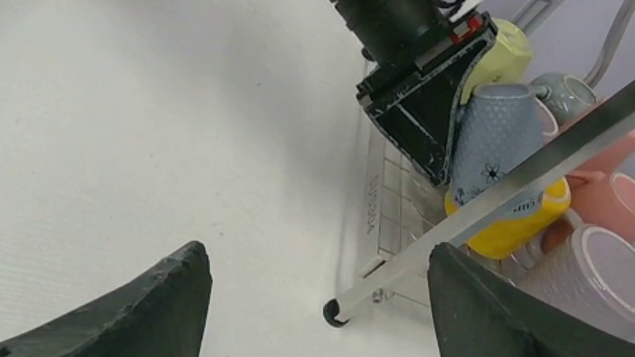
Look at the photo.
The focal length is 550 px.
left or right from the jaws to the light blue cup at (498, 137) = right
the mug at (595, 277) side-to-side offset relative to the gripper = right 9 inches
end effector advance needed to reach the mug at (595, 277) = 6 inches
the light blue cup at (498, 137) ahead of fingertips along the tool axis = 7 inches
